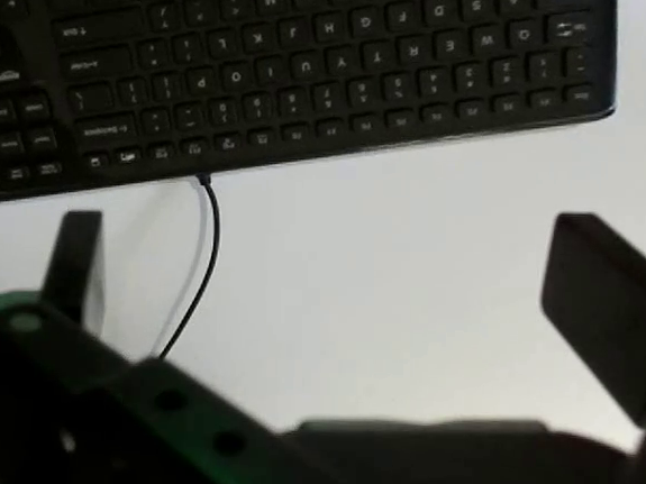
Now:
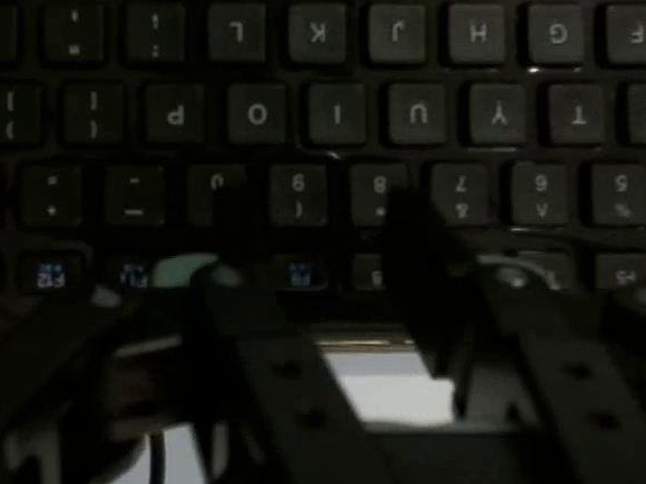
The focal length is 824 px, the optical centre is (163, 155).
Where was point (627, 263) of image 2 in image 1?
[401, 115]
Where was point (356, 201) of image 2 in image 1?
[283, 106]
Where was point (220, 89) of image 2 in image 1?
[219, 68]
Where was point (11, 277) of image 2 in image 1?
[145, 155]
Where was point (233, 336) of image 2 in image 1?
on the gripper
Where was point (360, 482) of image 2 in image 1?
on the gripper
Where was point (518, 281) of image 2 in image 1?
on the gripper
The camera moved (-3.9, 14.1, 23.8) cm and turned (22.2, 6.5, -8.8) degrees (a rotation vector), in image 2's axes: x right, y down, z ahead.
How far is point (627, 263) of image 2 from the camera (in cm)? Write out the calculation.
In image 1: (401, 115)
Lens distortion: small
With the camera's turn undone = (401, 115) rotated by (-22.2, -6.5, 8.8) degrees = (292, 474)
Shift in x = 292 - 627 = -335 px
Pixels from centre = 292 - 163 = 129 px
Depth = (focal length * move right - pixels from centre * move ahead) / shift = (824 * (-3.9) - 129 * 23.8) / (-335) = (-3213.6 - 3070.2) / (-335) = -6283.8 / (-335) = 18.8 cm
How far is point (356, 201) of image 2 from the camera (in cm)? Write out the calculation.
In image 1: (283, 106)
Lens distortion: small
With the camera's turn undone = (283, 106) rotated by (-22.2, -6.5, 8.8) degrees = (173, 446)
Shift in y = 446 - 201 = 245 px
Pixels from centre = 446 - 155 = 291 px
Depth = (focal length * move down - pixels from centre * move ahead) / shift = (824 * 14.1 - 291 * 23.8) / 245 = (11618.4 - 6925.8) / 245 = 4692.6 / 245 = 19.2 cm
